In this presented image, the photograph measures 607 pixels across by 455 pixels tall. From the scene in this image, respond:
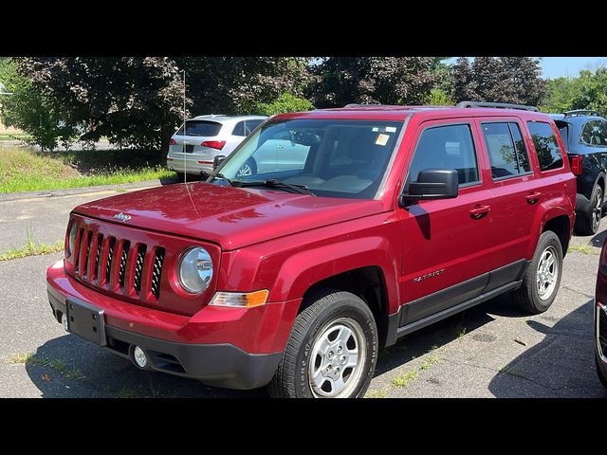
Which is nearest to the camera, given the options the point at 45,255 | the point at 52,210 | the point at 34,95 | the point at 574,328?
the point at 574,328

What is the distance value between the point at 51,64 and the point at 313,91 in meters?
13.3

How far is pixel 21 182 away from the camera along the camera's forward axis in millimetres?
13266

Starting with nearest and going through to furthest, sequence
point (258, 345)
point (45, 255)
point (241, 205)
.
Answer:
point (258, 345)
point (241, 205)
point (45, 255)

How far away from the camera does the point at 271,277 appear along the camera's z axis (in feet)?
9.94

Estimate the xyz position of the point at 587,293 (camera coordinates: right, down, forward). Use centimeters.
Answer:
(309, 72, 631)

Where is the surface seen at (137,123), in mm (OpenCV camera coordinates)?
(-5106, -3204, 17906)

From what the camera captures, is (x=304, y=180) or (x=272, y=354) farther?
(x=304, y=180)

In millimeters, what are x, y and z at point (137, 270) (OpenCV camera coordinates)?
(-939, 244, 3275)

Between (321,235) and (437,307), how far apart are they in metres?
1.38

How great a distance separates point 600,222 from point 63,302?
9791mm

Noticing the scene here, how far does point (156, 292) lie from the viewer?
10.4 feet

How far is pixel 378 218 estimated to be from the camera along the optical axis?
3.69 m

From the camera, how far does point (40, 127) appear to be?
17312mm

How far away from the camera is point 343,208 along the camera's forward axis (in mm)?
3572

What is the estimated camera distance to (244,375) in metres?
3.01

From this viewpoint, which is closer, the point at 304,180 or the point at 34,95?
the point at 304,180

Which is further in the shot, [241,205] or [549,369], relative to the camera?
[549,369]

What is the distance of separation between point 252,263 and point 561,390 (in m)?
2.47

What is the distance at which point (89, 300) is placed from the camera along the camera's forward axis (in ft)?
11.2

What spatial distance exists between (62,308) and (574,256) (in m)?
6.79

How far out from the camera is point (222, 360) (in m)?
2.95

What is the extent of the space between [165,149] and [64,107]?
10.5 ft
